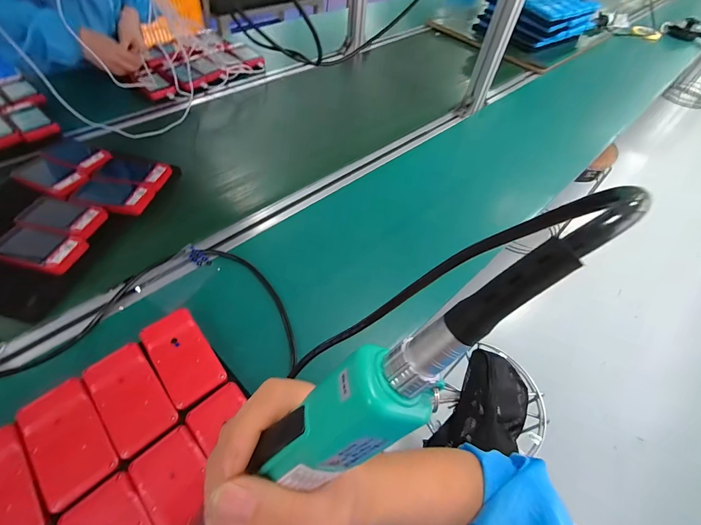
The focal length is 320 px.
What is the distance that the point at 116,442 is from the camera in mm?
343

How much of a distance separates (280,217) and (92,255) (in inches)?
11.76

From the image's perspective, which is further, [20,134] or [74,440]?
[20,134]

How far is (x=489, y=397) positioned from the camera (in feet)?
2.11

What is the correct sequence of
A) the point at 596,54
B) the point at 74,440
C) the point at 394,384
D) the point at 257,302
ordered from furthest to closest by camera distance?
the point at 596,54
the point at 257,302
the point at 74,440
the point at 394,384

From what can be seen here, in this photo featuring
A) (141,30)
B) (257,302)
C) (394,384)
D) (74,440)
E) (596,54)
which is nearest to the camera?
(394,384)

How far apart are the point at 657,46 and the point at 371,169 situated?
159.2cm

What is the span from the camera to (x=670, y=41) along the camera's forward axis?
1410mm

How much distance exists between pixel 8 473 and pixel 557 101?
1380 millimetres

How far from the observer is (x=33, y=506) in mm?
308

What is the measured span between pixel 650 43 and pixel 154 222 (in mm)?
2030

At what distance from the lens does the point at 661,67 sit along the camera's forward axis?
126.1 cm

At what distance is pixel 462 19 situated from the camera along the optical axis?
1780 millimetres

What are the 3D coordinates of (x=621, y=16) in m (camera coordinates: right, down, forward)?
(1.292, -1.171, 1.545)

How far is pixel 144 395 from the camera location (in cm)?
37.1

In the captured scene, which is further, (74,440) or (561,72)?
(561,72)

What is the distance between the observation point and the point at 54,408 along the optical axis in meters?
0.35

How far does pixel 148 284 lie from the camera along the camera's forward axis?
1.581 ft

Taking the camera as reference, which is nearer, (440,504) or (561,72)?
(440,504)

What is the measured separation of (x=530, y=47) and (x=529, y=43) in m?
0.01

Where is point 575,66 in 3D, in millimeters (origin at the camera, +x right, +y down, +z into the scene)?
(778, -679, 1124)

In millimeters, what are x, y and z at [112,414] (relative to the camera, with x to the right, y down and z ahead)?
(-263, 167, 357)

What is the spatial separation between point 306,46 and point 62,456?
91.21 inches
